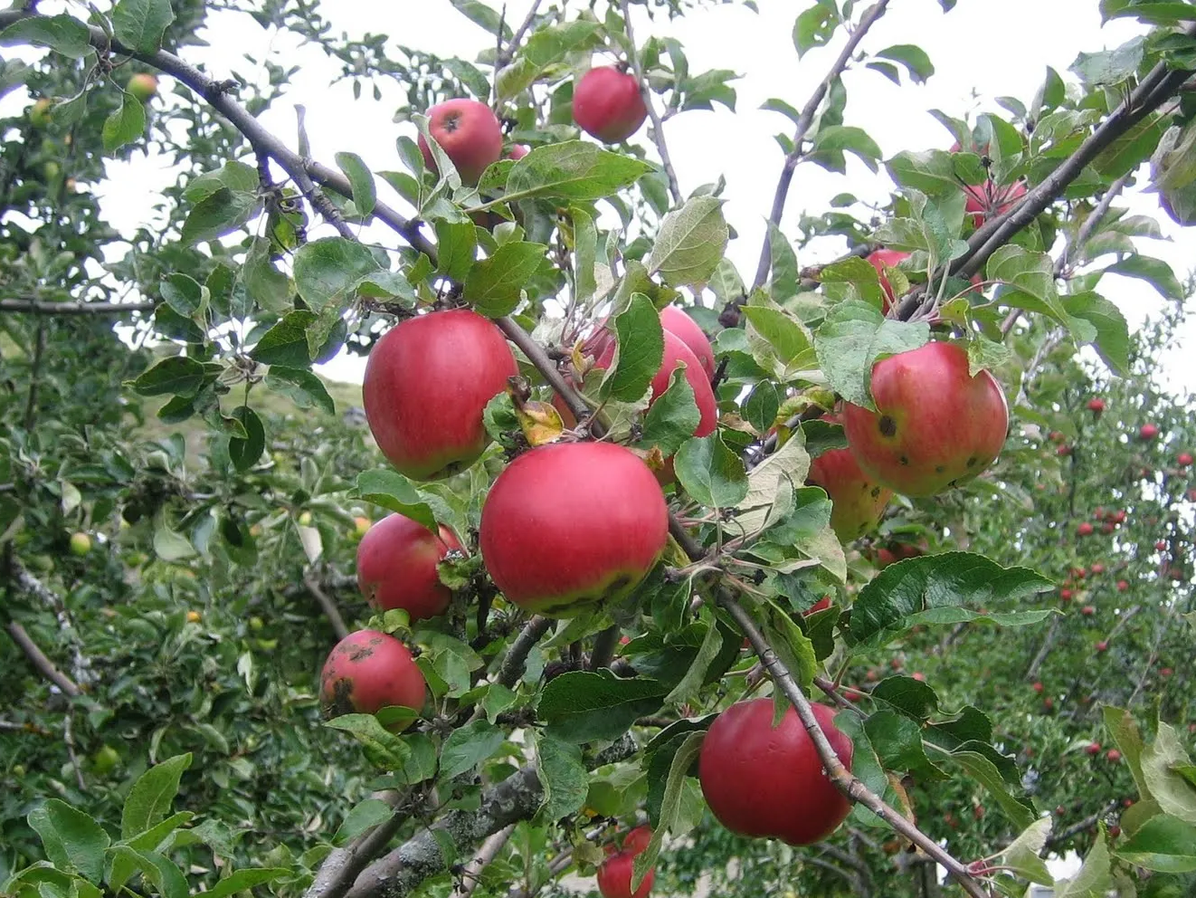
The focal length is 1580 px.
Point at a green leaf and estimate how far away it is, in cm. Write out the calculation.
Position in the image: (939, 596)
Endpoints: (850, 610), (1048, 581)
Apparent size = √((1048 - 850)² + (610 - 581)²) = 200 px
Physical size ≈ 8.0 cm
Depth = focal length × physical size / apparent size = 1580 × 8.0 / 200 = 63.2 cm
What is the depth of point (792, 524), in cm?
61.8
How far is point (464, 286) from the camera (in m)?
0.611
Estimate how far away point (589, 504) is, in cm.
57.4
